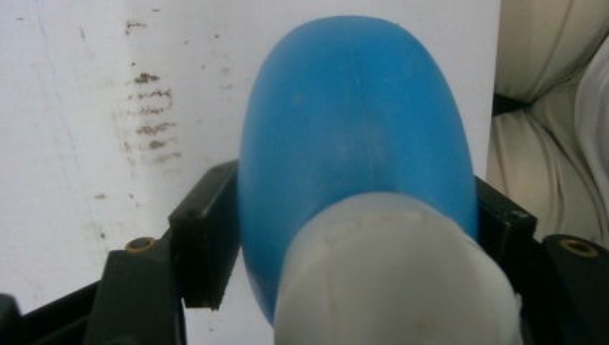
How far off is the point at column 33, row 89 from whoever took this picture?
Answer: About 21.1 cm
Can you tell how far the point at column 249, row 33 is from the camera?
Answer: About 20.4 cm
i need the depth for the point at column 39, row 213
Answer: About 23.3 cm
